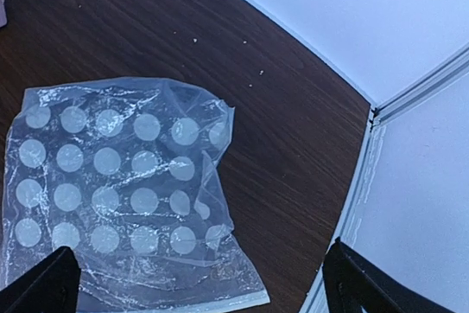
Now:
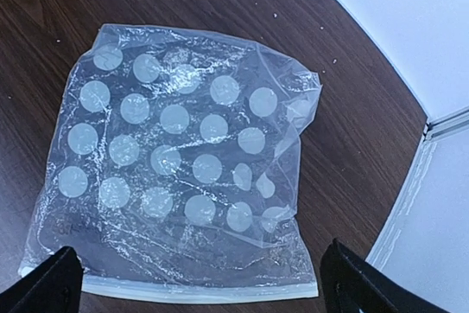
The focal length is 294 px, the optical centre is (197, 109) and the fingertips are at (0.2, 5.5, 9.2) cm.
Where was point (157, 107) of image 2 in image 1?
[89, 153]
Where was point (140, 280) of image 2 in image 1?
[102, 311]
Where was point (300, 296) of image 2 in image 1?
[251, 304]
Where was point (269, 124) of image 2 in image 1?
[194, 150]
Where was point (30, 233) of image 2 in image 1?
[0, 283]
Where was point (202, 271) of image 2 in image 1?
[155, 295]
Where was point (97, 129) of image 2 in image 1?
[40, 182]
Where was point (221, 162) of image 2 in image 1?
[156, 193]
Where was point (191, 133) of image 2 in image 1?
[124, 172]
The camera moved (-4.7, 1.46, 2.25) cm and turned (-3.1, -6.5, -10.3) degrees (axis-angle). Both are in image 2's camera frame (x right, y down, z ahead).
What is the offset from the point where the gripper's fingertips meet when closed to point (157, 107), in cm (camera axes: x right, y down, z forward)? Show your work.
In image 1: (89, 153)
Lens distortion: too large to triangulate
Estimated depth ~ 29.2 cm
Right of the camera = (x - centre x) * depth / focal length = (157 - 197) * 29.2 / 294 = -4.0 cm
Down from the camera = (y - centre y) * depth / focal length = (107 - 109) * 29.2 / 294 = -0.2 cm
From the fingertips = (right, down, depth) - fingertips = (-4.0, -0.2, 29.2) - (0.2, 5.5, 9.2) = (-4.2, -5.7, 20.0) cm
Between the fingers? no
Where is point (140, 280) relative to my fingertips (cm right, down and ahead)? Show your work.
In image 1: (102, 311)
Lens distortion: too large to triangulate
Estimated depth ~ 23.4 cm
Right of the camera ~ -5.2 cm
Down from the camera ~ 15.6 cm
From the fingertips = (right, down, depth) - fingertips = (-5.2, 15.6, 23.4) - (0.2, 5.5, 9.2) = (-5.4, 10.1, 14.2) cm
Between the fingers? no
